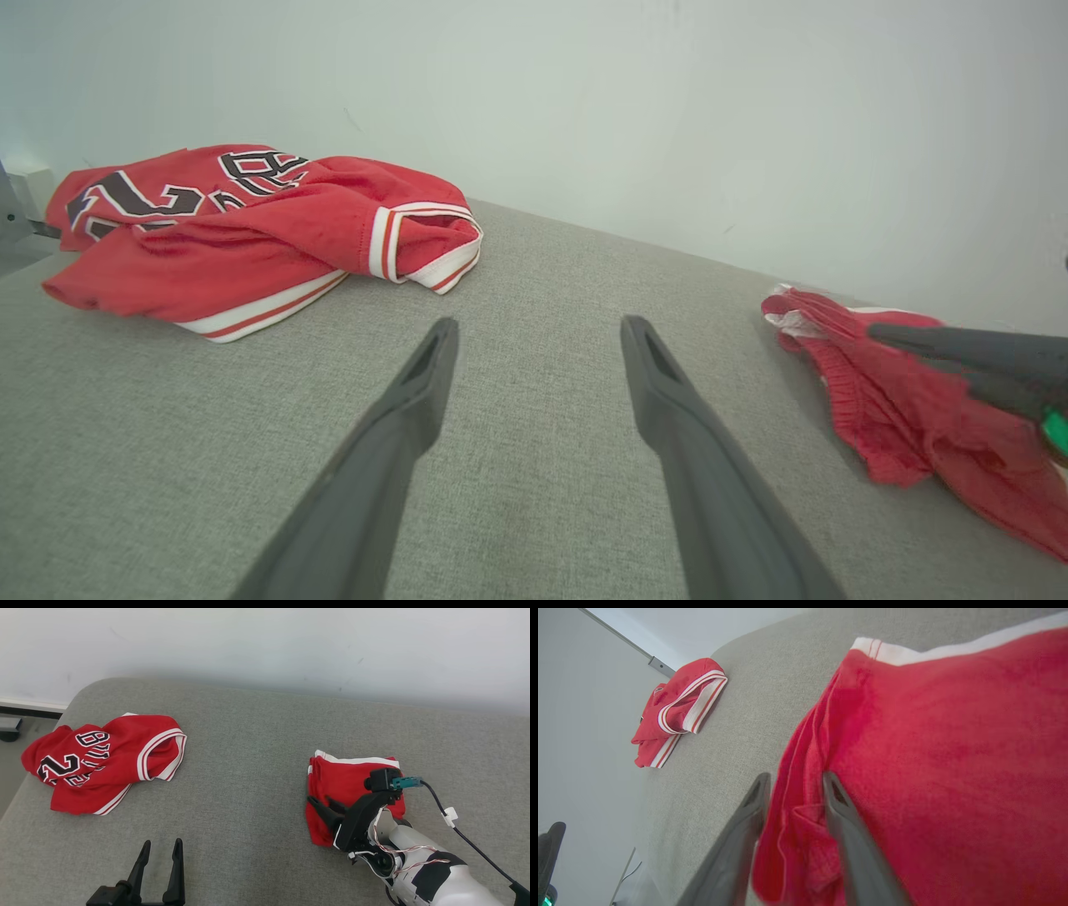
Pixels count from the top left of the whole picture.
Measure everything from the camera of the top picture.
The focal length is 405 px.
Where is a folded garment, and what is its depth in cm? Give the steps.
Position in the image: (884, 416)
Edges: (868, 474), (968, 385)
Span in pixels = √((968 - 868)² + (474 - 385)²) = 134 px
Actual span ≈ 7.0 cm
Distance from the camera = focal length × actual span / span in pixels = 405 × 7.0 / 134 = 21.2 cm
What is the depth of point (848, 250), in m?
0.627
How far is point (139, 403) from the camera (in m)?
0.179
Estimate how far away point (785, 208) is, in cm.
60.2
